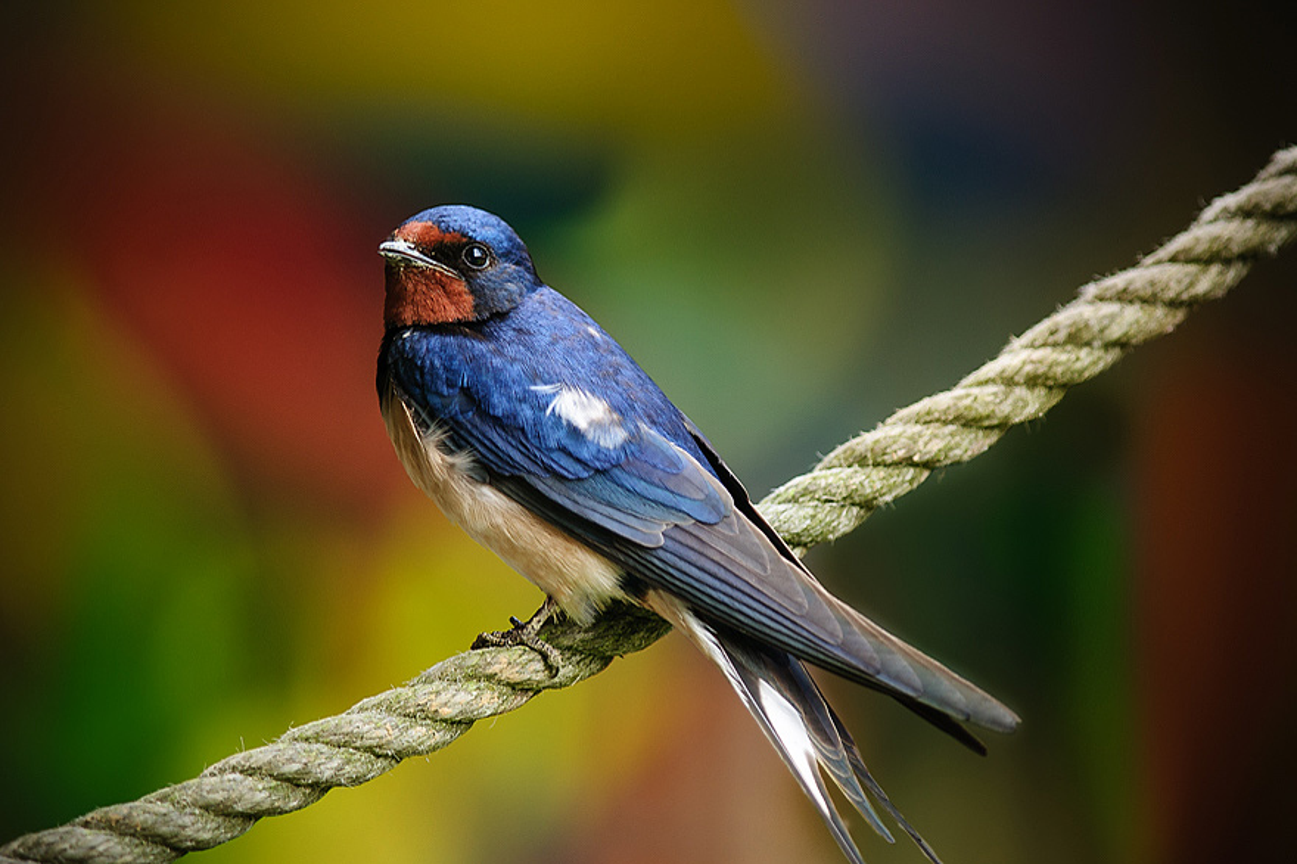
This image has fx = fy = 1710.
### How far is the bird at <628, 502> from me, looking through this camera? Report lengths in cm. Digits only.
32.7

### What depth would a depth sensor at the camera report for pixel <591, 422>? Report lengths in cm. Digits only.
33.1

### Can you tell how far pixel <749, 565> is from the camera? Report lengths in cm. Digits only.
31.9

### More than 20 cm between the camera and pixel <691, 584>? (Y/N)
Y

